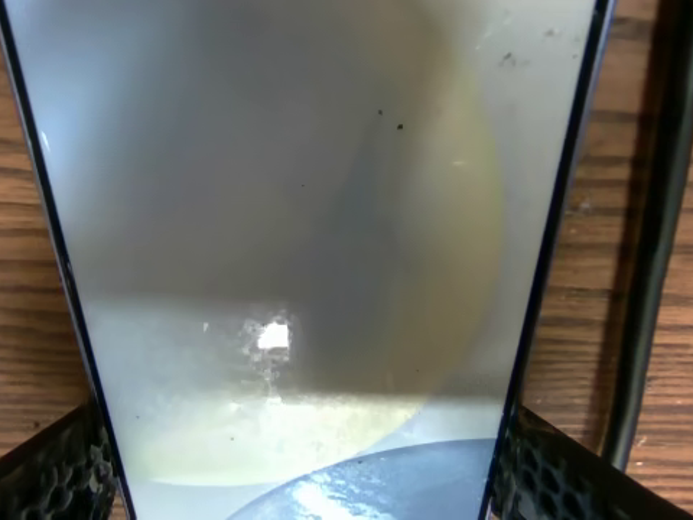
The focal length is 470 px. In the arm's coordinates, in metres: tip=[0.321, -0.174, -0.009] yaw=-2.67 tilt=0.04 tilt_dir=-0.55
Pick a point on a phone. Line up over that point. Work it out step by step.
Phone: at (305, 153)
Going straight down, the gripper lands at: (306, 427)
Error right in the picture ≈ 0.000 m
Error up in the picture ≈ 0.057 m
Picture right, in the arm's axes = (cos(yaw), sin(yaw)) = (cos(-2.67), sin(-2.67)) = (-0.891, -0.454)
Picture up, in the arm's axes = (-sin(yaw), cos(yaw)) = (0.454, -0.891)
Move = error right × picture right + error up × picture up = 0.000 × (-0.891, -0.454) + 0.057 × (0.454, -0.891) = (0.026, -0.051) m
Goal = tip + move = (0.321, -0.174) + (0.026, -0.051) = (0.347, -0.225) m
Distance to move = √(0.026² + (-0.051)²) = 0.057 m
Lined up before moving (within 0.02 m)? 0.057 ≥ 0.02, so no
